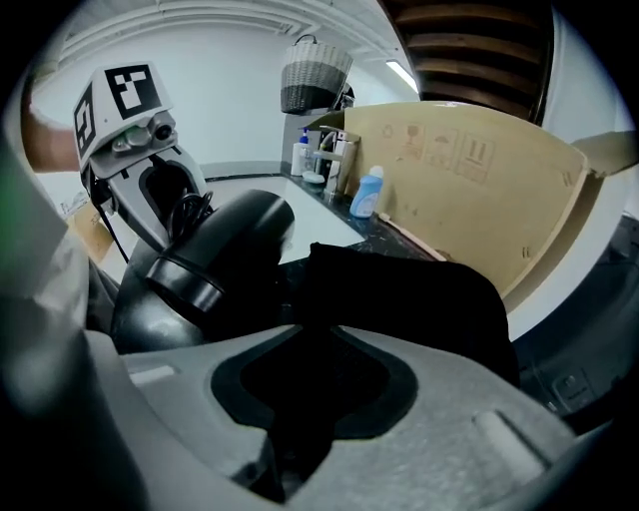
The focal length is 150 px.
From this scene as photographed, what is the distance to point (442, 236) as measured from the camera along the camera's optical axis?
0.239 m

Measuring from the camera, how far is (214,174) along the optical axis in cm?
44.2

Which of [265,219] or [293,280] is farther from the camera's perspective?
[293,280]

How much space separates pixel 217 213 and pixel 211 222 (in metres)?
0.012

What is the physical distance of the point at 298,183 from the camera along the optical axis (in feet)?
1.546

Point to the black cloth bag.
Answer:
(400,299)

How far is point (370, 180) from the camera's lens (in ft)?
0.909

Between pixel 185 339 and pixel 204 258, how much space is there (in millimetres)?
93

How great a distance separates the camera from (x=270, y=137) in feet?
4.295

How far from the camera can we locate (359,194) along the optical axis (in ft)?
0.984

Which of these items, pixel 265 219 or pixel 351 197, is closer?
pixel 265 219

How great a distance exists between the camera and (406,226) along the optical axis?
304mm

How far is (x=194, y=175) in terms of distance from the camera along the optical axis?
14.0 cm

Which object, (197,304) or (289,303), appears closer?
(197,304)

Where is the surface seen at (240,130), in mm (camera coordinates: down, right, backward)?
(-1193, -741, -1148)

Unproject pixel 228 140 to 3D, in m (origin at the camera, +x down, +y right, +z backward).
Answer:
(-1.096, -0.857, -1.154)

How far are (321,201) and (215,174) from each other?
1.325ft

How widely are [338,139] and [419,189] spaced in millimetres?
232
